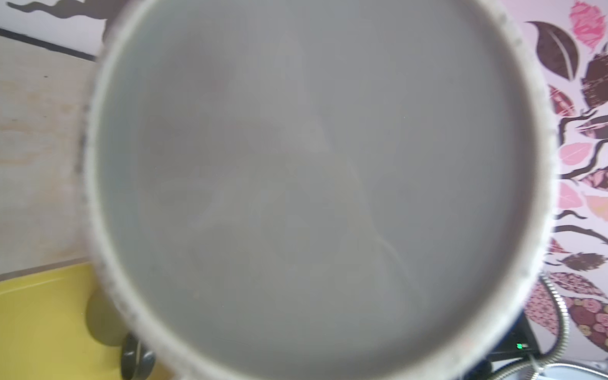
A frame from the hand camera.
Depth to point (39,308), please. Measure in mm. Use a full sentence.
Along the camera's viewing axis, point (39,308) is 304mm out.
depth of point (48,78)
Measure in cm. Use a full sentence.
The distance from the camera to point (48,78) is 41.4cm.
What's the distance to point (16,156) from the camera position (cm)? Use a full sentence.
Measured from the camera, point (16,156) is 34.7cm away.
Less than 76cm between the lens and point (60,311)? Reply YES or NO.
YES
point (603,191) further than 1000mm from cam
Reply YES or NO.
NO
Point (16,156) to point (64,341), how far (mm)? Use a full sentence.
Between point (16,156) and point (64,341), the distance is 227mm.
